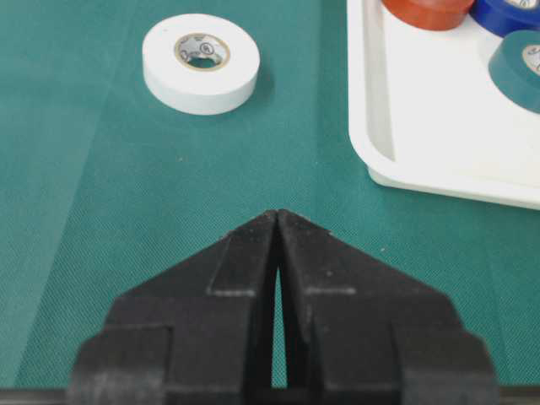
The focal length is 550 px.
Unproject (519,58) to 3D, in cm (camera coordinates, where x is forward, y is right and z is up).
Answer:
(37.9, 17.5, 10.5)

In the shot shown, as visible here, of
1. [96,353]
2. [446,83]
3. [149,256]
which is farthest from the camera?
[446,83]

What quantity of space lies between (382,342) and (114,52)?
34.5 cm

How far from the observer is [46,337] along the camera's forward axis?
26.1cm

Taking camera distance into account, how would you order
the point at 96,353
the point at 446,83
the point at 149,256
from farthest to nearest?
the point at 446,83 > the point at 149,256 > the point at 96,353

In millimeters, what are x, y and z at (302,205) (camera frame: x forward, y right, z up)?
(313, 21, 3)

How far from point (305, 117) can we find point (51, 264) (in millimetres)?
176

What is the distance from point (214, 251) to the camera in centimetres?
11.8

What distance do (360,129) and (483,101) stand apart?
4.50 inches

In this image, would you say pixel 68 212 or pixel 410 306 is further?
pixel 68 212

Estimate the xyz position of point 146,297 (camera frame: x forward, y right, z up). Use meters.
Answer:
(0.093, -0.020, -0.015)

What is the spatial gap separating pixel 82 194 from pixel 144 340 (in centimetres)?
24.6

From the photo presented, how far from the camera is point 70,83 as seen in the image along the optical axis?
14.06 inches

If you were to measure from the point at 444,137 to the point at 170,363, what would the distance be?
0.301 metres

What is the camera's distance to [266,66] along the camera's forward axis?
0.378 meters

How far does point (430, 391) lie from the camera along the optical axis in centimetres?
7.8

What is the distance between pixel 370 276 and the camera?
0.103 metres

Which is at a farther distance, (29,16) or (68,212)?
(29,16)

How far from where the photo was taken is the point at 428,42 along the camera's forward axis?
40.4 centimetres

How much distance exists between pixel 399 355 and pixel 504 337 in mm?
224

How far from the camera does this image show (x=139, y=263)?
28.6 cm

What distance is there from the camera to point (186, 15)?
362 mm

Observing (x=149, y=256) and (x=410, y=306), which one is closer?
(x=410, y=306)
